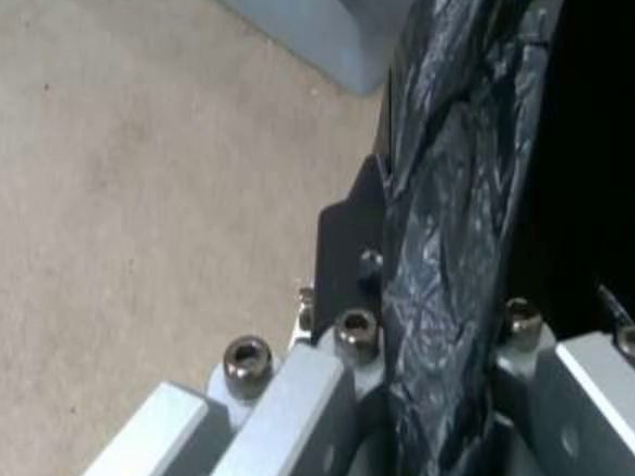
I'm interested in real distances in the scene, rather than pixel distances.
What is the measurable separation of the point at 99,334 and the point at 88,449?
90 mm

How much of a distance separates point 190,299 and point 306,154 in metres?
0.182

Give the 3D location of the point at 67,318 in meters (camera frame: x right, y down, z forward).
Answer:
(-0.257, 0.062, 0.560)

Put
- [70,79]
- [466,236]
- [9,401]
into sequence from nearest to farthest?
[466,236]
[9,401]
[70,79]

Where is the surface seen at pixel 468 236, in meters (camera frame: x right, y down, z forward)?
(0.031, 0.000, 0.108)

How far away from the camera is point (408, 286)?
0.370ft

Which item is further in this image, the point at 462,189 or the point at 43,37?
the point at 43,37

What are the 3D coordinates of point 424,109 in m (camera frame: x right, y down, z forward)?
(0.025, -0.022, 0.122)

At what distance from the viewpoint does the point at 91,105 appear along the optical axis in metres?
0.707

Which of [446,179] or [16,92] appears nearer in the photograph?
[446,179]

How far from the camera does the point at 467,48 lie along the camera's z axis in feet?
0.390

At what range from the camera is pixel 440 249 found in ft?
0.363

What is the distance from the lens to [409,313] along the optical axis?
4.32 inches

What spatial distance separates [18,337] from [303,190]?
1.040 ft

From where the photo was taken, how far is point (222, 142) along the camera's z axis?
2.124ft

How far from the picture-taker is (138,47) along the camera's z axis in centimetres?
75.1

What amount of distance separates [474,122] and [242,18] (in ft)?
2.243

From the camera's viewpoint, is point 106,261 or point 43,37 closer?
point 106,261

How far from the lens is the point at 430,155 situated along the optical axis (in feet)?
0.390

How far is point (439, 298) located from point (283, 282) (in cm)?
45.0

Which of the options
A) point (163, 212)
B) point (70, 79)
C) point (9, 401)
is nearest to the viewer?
point (9, 401)

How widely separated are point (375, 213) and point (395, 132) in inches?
0.71

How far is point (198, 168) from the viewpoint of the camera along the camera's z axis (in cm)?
63.4
